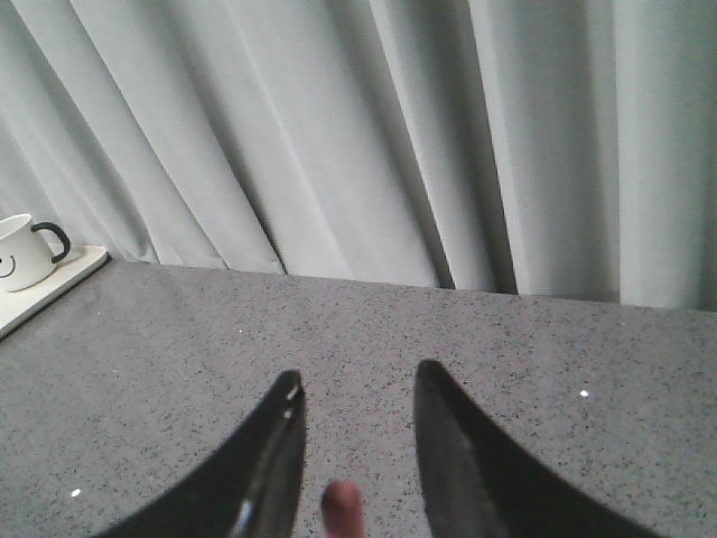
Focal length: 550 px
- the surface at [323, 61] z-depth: 45 centimetres
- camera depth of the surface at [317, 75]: 46 centimetres
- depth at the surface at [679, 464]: 32 centimetres
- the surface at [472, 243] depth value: 50 centimetres
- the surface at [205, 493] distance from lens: 7 centimetres
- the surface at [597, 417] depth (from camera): 37 centimetres
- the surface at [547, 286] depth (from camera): 49 centimetres
